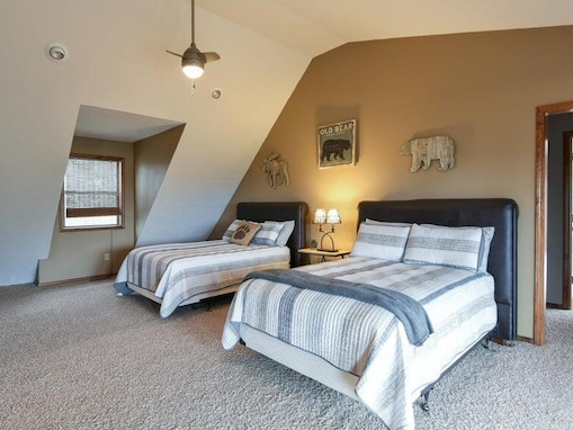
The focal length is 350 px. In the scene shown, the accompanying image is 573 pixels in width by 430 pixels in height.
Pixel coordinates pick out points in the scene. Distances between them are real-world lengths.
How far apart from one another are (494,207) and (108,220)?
216 inches

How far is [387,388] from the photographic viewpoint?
1.82 metres

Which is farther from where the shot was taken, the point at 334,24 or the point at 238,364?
the point at 334,24

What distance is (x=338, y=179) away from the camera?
4.53 metres

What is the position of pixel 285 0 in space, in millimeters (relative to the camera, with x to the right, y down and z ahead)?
(-15, -1843, 3007)

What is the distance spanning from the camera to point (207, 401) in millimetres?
2197

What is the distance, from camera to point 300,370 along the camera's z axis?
2.30m

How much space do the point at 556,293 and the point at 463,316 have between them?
2.62 meters

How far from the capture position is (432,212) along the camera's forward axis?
3523 millimetres

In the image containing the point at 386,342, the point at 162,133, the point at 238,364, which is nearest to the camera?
the point at 386,342

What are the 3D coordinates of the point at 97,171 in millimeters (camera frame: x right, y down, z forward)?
(-3116, -713, 5626)

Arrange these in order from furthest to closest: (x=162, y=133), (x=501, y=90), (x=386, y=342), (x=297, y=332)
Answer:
(x=162, y=133), (x=501, y=90), (x=297, y=332), (x=386, y=342)

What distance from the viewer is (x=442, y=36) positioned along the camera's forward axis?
3.54 meters

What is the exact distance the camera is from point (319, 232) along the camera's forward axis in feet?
15.7

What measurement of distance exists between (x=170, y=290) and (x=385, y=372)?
7.96 ft

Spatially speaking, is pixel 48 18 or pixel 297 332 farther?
pixel 48 18

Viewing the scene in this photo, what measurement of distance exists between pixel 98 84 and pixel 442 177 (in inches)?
142

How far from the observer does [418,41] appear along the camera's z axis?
3.71 meters

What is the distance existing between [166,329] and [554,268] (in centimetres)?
442

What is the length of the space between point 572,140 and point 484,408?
3.53 metres

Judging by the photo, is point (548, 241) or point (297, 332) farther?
point (548, 241)

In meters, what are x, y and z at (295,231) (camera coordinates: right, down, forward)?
(0.11, 0.22, 4.84)

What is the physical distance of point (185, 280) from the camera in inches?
145
